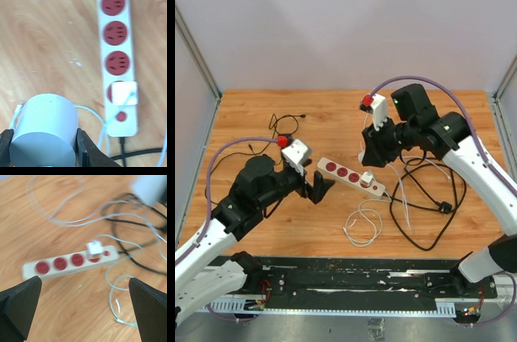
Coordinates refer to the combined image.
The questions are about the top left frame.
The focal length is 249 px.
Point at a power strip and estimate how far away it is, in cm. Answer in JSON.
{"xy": [117, 51], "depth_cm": 37.0}
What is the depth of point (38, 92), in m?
0.430
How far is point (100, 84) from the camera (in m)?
0.407
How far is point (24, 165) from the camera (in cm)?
12.7
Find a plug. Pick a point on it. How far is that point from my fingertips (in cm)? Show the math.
Where the fingertips would meet: at (45, 134), depth ≈ 14.9 cm
Plug: at (44, 129), depth ≈ 11.8 cm
Ahead = object depth - fingertip depth = 11.8 - 14.9 = -3.1 cm
Right of the fingertips ≈ 0.1 cm
Down from the fingertips ≈ -0.6 cm
Total distance = √(ahead² + right² + down²) = √((-3.1)² + 0.1² + (-0.6)²) = 3.2 cm
